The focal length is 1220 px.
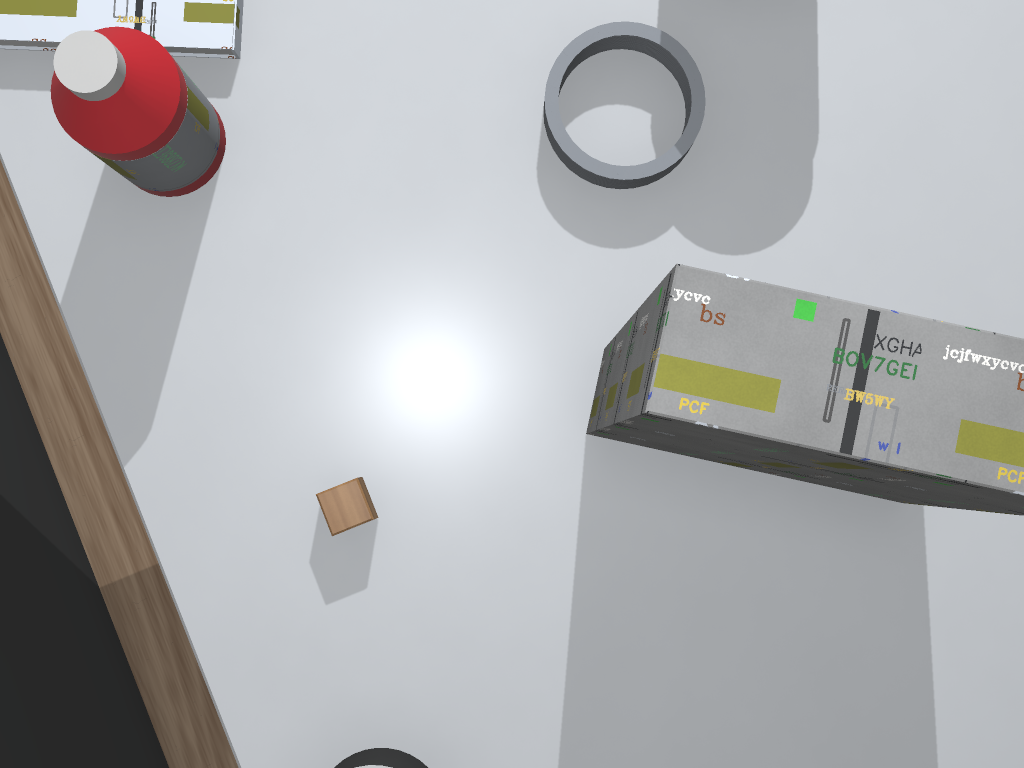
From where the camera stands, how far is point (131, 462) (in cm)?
70.3

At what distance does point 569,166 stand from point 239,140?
194mm

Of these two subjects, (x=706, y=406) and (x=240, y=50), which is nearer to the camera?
(x=706, y=406)

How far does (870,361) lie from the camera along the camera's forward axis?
401 millimetres

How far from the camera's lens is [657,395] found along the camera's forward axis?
0.400 meters

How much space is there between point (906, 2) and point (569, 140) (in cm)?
22.2

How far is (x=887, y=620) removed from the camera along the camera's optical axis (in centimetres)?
69.9

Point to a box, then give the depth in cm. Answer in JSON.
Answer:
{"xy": [818, 392], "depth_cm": 40.0}

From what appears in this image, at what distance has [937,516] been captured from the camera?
703 mm

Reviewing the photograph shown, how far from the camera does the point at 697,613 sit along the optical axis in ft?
2.293

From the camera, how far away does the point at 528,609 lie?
69.9cm

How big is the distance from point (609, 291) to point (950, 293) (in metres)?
0.199

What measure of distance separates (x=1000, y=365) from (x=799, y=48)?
14.67 inches

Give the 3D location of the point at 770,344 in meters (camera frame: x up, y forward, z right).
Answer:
(0.013, 0.401, 0.085)

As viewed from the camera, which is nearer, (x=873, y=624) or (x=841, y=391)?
(x=841, y=391)

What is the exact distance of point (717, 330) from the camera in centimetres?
40.2

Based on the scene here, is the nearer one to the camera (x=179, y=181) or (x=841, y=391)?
(x=841, y=391)

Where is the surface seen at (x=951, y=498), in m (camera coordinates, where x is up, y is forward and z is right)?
(-0.049, 0.524, 0.189)
